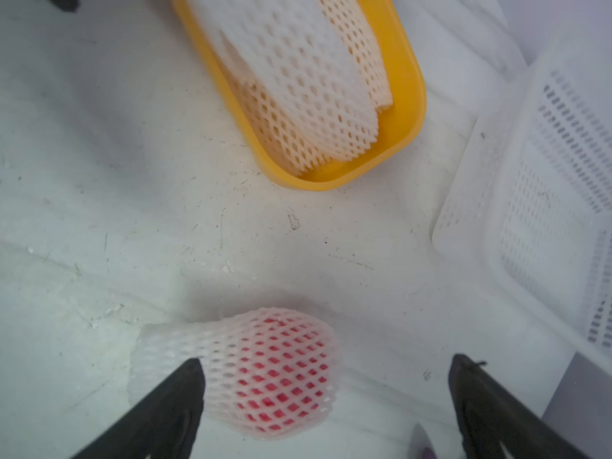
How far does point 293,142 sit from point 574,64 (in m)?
0.311

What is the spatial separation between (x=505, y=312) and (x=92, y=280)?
0.451 m

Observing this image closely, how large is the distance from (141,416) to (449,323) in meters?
0.322

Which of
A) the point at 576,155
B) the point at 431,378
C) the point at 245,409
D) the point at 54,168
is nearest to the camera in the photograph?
the point at 245,409

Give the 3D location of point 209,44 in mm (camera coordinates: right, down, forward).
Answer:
(-61, -110, 167)

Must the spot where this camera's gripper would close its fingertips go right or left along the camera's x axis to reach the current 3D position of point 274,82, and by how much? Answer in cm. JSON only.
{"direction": "left", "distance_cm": 2.4}

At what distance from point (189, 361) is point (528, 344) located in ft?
1.466

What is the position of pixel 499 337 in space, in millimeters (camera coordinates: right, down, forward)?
(258, 134, 327)

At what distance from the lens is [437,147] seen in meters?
0.302

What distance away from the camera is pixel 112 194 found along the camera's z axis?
0.204 m

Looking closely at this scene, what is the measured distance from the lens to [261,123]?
0.666 ft

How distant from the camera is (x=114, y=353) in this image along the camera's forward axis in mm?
203

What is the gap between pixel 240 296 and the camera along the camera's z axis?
0.230 m

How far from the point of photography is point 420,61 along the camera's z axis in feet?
0.979

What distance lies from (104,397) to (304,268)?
6.76 inches

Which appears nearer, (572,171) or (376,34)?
(376,34)

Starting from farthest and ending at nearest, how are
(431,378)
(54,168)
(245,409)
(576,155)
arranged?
1. (576,155)
2. (431,378)
3. (54,168)
4. (245,409)

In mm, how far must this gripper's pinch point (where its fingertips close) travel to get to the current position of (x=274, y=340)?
99

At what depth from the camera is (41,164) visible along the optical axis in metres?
0.192

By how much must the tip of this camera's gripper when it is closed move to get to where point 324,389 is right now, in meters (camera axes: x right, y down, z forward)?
(0.007, 0.058, 0.090)

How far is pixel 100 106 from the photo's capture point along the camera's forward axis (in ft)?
0.667

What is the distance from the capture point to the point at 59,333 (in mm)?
194

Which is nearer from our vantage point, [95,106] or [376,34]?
[95,106]

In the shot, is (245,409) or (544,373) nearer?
(245,409)

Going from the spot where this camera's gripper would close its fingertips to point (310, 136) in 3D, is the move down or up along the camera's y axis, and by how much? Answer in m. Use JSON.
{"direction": "up", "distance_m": 0.108}

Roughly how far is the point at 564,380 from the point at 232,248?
52.5 centimetres

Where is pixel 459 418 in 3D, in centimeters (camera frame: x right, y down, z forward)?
(5.4, 6.1, 8.7)
